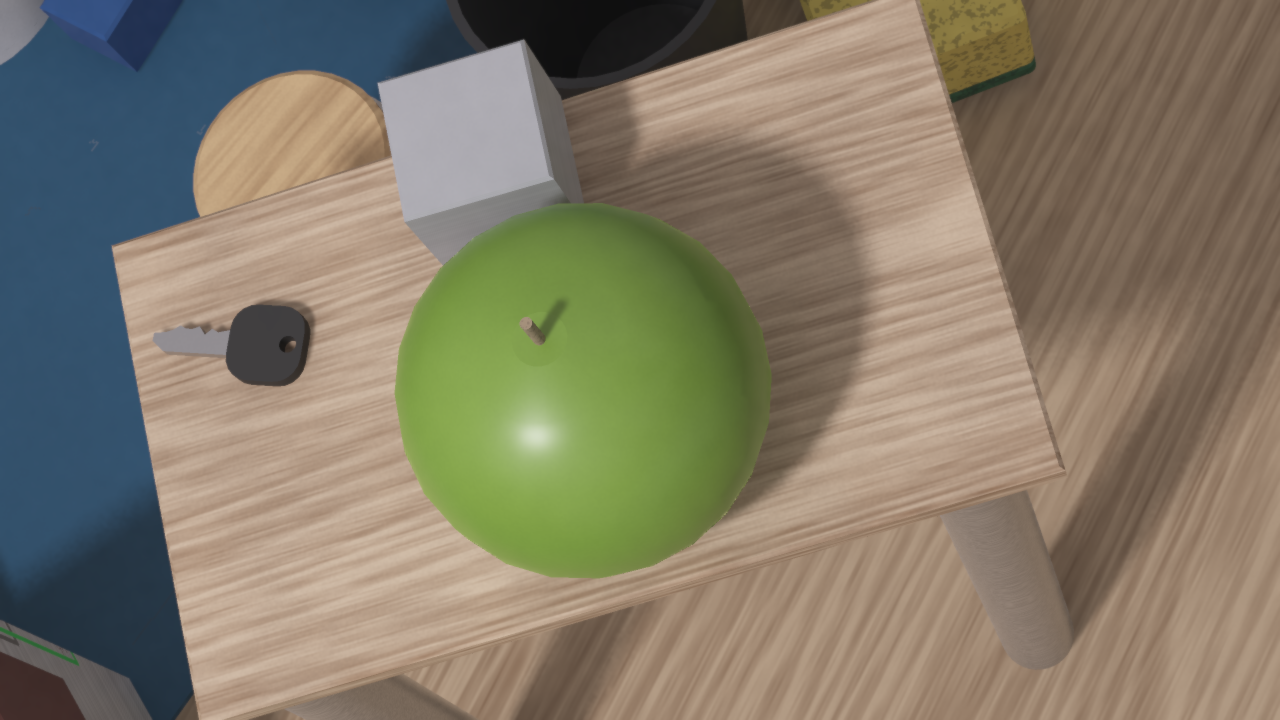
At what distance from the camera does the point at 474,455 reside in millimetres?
520

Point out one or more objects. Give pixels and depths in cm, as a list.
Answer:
- key [249, 344]: 60.5 cm

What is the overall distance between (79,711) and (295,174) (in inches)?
6.34

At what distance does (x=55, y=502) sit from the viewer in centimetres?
83.3

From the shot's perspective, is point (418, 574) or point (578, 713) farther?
point (578, 713)

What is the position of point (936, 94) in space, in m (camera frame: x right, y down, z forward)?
(0.066, -0.059, 0.590)

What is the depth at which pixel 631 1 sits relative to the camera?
83.0cm

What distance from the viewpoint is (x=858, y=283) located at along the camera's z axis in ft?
1.906

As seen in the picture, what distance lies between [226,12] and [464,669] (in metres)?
0.236

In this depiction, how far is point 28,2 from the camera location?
0.872 m

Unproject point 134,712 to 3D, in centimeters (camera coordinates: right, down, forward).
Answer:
(-15.0, 10.4, 79.1)

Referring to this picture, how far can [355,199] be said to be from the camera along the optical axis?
2.015 feet

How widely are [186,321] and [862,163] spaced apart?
159 mm

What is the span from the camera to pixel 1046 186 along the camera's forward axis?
2.606 feet

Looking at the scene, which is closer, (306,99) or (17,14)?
(306,99)

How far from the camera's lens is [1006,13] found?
0.767 m

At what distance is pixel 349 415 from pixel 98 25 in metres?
0.297

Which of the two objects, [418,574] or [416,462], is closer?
[416,462]
